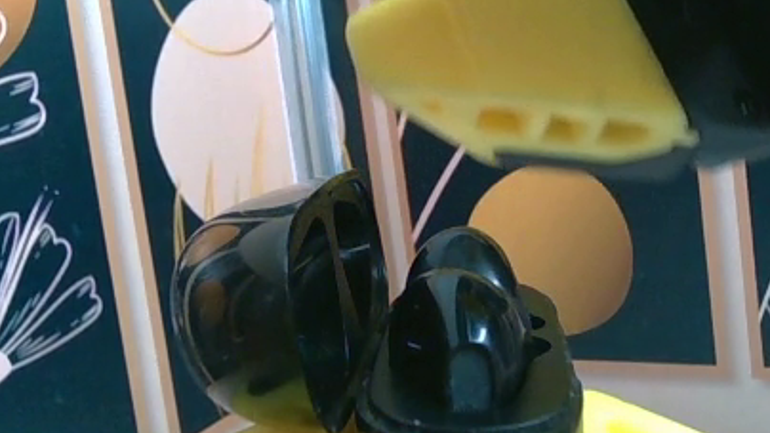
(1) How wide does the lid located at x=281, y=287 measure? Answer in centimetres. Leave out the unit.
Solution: 2.3
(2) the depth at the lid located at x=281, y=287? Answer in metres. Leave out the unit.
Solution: 0.070
